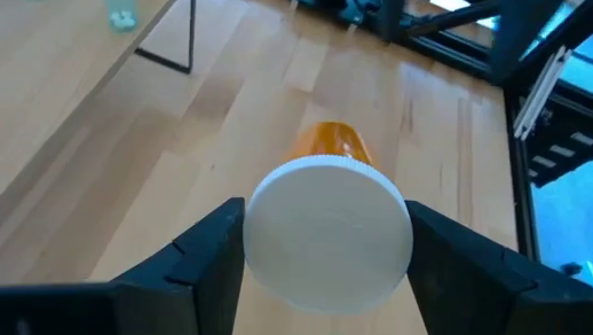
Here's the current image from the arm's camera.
What depth does the camera see the spot at (230, 286) at? Measure in cm. Just the number.

8.6

Give the depth of the spot at (448, 156) relative to the camera. Measure in cm. Just the number.

55.4

please estimate depth for the white cap seen at (326, 236)
Measure in cm. Just the number.

9.7

Identify the one closer to the camera: the spot at (484, 204) or the spot at (196, 173).

spot at (196, 173)

Please compute the straight-line distance between the white cap seen at (326, 236) and the spot at (512, 286). Measure in cm. Just the number.

4.5

What distance is the spot at (104, 152) from the camera at? Measure in cm. Just the number.

40.4

how far is it the spot at (230, 286) to the spot at (448, 156)
Measure in cm. Just the number.

52.8

